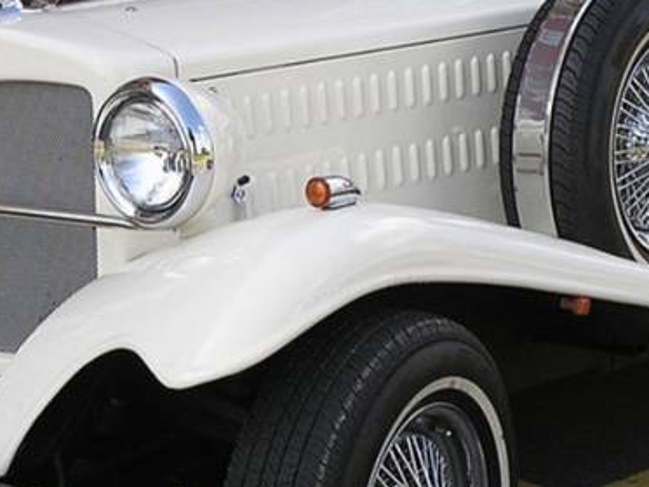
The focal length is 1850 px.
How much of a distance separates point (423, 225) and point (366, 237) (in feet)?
0.55

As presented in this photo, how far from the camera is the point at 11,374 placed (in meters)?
3.47

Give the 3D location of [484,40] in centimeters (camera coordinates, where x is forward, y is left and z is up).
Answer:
(437, -38, 48)

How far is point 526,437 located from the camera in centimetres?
522

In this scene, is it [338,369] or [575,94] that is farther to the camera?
[575,94]

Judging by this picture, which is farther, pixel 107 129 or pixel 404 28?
pixel 404 28

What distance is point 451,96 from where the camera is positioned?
4.31m

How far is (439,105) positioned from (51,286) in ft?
3.33

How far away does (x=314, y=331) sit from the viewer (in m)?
3.49

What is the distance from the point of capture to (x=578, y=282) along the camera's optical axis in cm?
379

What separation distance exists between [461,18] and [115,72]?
994mm

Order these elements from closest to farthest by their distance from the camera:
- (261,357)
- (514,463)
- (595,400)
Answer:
(261,357) < (514,463) < (595,400)

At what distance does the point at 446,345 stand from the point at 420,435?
0.20m

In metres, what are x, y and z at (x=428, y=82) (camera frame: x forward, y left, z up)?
(4.25, -0.24, 0.37)

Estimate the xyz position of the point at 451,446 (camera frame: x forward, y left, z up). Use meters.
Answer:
(3.68, -0.25, -0.40)

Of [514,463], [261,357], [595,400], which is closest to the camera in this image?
[261,357]

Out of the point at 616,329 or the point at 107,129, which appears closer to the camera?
the point at 107,129

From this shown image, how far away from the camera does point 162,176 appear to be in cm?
349

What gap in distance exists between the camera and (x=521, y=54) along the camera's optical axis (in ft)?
13.6

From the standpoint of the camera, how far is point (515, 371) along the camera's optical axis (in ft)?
14.9

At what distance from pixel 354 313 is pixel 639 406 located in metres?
2.19

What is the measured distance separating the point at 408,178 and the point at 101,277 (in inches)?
36.7

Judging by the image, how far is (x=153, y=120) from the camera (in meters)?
3.49
